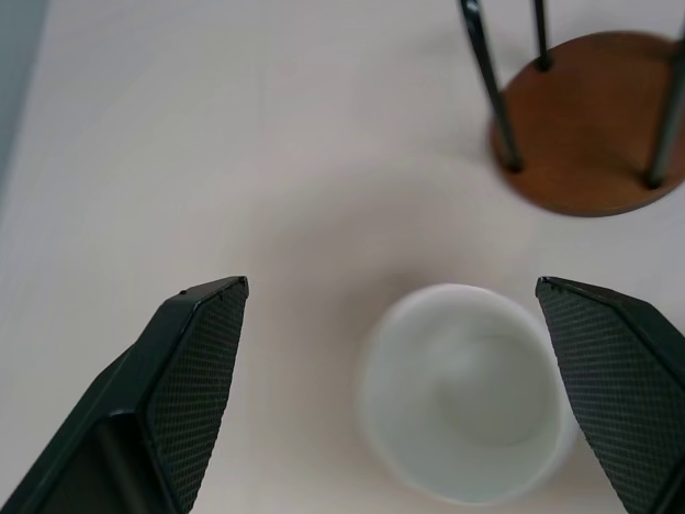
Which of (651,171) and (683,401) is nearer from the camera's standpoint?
(683,401)

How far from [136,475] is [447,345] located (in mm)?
172

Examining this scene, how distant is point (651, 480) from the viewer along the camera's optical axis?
6.5 cm

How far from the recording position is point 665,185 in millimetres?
202

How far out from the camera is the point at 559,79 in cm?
23.6

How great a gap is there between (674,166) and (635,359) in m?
0.18

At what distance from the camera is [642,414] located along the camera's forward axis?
2.65 inches

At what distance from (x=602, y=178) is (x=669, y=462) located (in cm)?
18.8

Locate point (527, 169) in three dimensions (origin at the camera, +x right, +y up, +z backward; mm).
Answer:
(100, 47, -233)

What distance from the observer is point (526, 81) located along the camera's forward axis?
9.58 inches

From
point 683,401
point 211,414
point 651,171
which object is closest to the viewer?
point 683,401

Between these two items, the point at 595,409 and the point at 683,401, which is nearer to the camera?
the point at 683,401

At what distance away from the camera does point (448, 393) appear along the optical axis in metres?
0.22

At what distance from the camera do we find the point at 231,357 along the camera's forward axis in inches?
3.66

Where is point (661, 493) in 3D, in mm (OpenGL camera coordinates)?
(48, -35, -63)

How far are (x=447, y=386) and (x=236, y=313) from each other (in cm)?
15.4

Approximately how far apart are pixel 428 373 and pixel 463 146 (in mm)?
134

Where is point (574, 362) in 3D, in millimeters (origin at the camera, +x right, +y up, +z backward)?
(48, -22, -88)

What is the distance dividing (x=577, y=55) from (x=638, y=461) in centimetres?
23.4

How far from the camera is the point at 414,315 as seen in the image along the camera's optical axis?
0.17m

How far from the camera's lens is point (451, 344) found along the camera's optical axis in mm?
213

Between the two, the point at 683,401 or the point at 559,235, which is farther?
the point at 559,235

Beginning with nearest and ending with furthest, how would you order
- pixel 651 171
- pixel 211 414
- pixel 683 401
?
pixel 683 401, pixel 211 414, pixel 651 171
